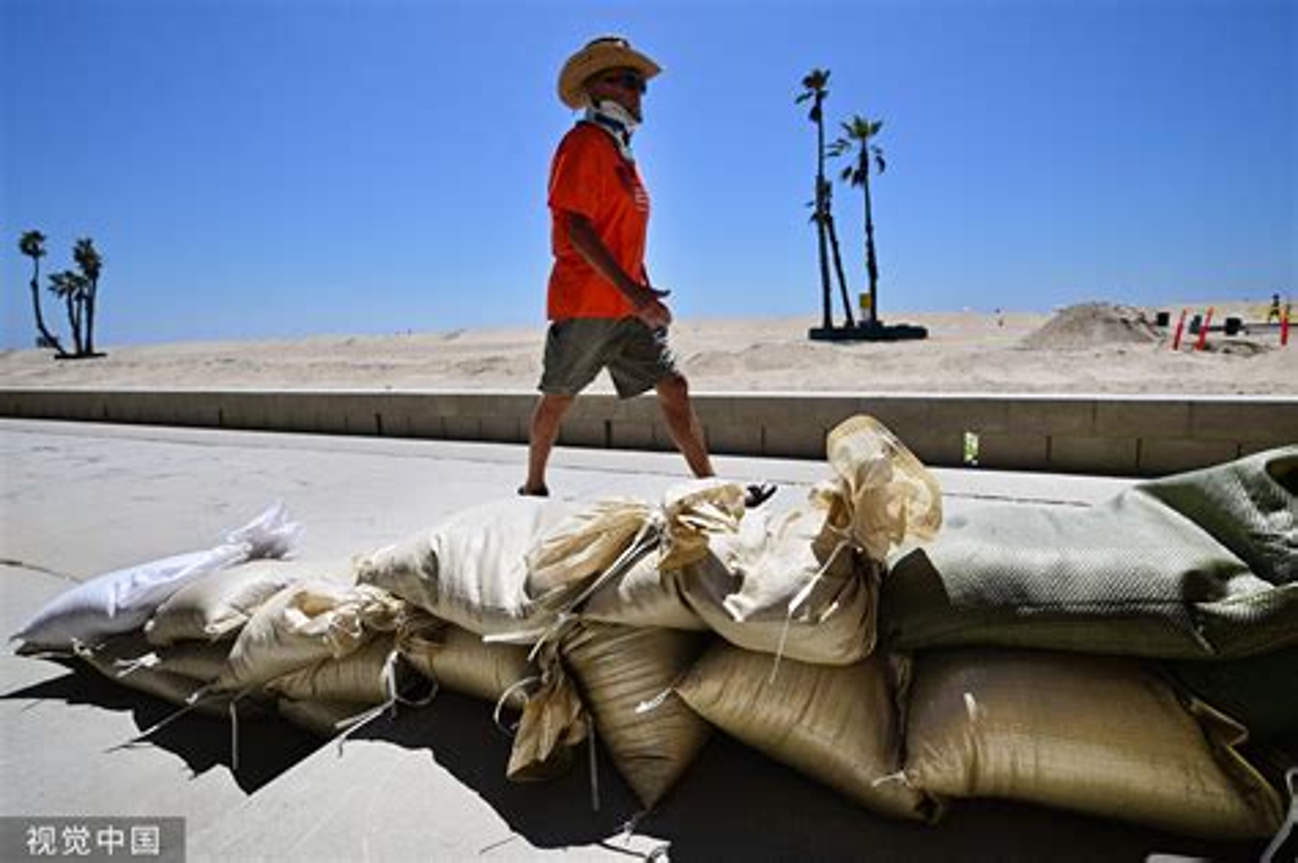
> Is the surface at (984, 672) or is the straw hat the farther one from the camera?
The straw hat.
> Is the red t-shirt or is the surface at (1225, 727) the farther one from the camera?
The red t-shirt.
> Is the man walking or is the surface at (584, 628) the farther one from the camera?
The man walking.
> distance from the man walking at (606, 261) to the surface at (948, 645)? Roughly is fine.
About 2.0 m.
